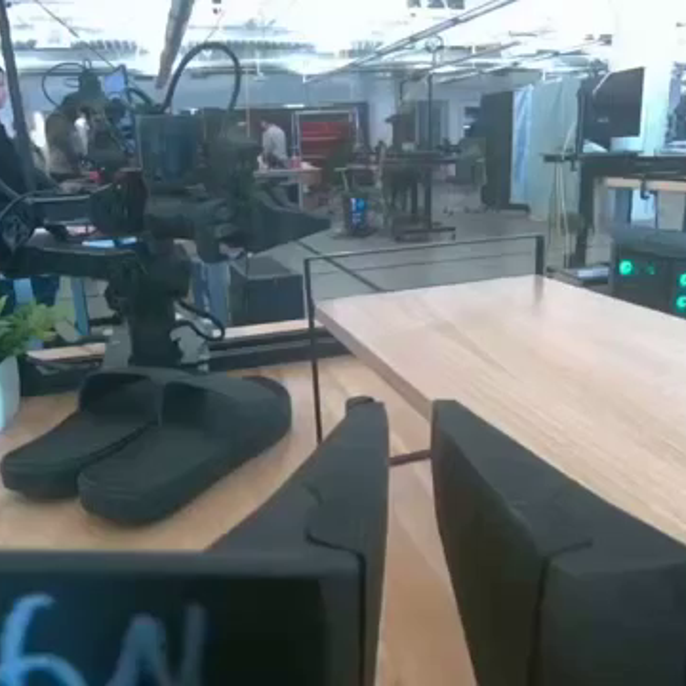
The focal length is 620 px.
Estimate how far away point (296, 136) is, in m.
3.913
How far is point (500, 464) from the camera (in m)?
0.079
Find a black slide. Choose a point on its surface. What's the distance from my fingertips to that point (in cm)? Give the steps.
Where the fingertips would meet: pixel (408, 450), depth ≈ 10.9 cm
Black slide: pixel (117, 399), depth ≈ 57.5 cm
Ahead = object depth − fingertip depth = 57.5 − 10.9 = 46.6 cm
Right of the fingertips ≈ -22.7 cm
Down from the fingertips ≈ 3.2 cm
Total distance = √(ahead² + right² + down²) = √(46.6² + (-22.7)² + 3.2²) = 51.9 cm
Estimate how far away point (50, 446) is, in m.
0.501
